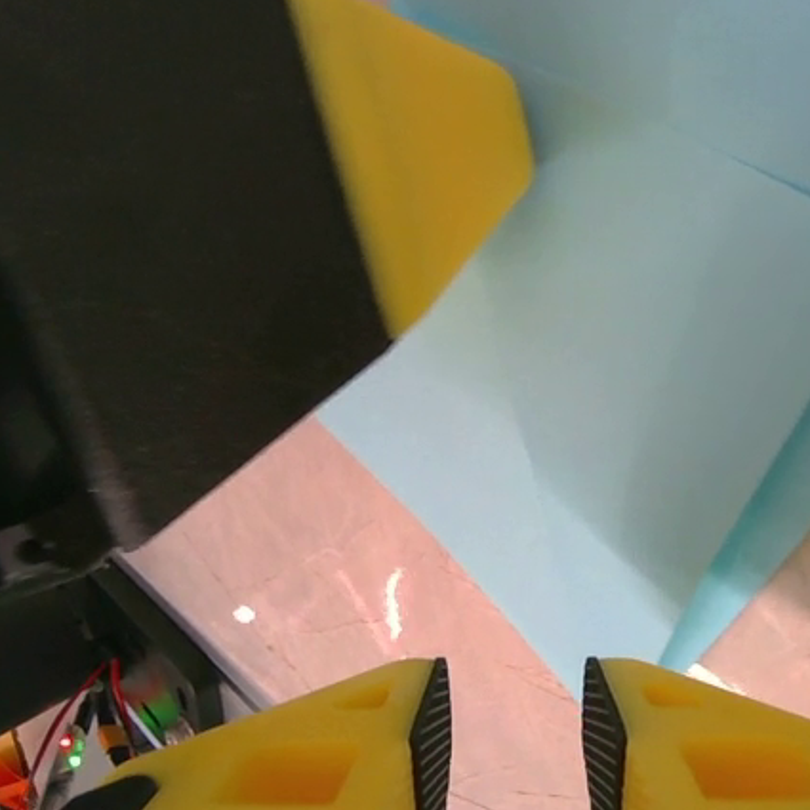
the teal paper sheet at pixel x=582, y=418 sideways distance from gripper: 0.4 in to the right
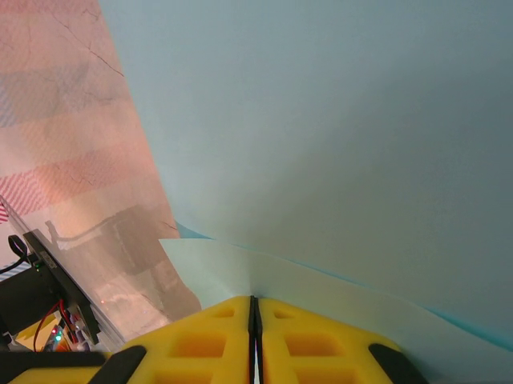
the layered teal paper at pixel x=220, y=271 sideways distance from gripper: 0.5 in to the left
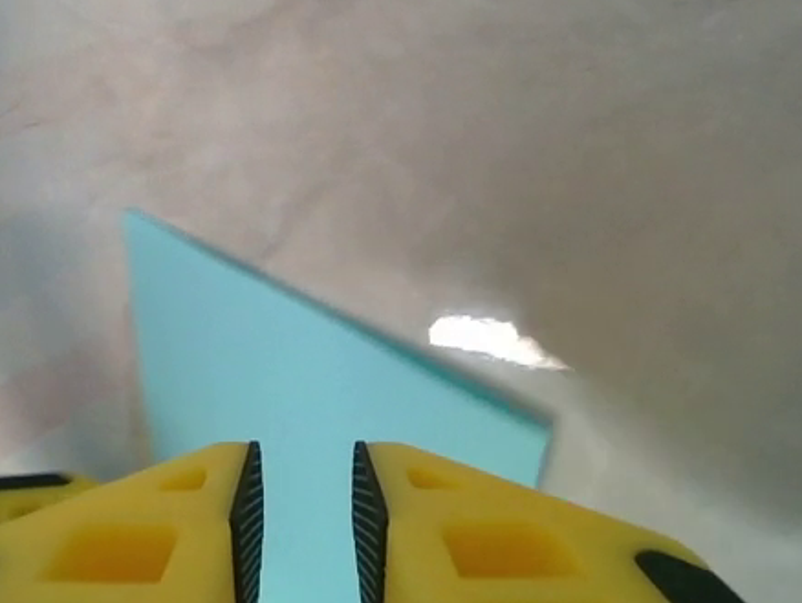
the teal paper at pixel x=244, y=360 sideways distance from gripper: 0.5 in to the left
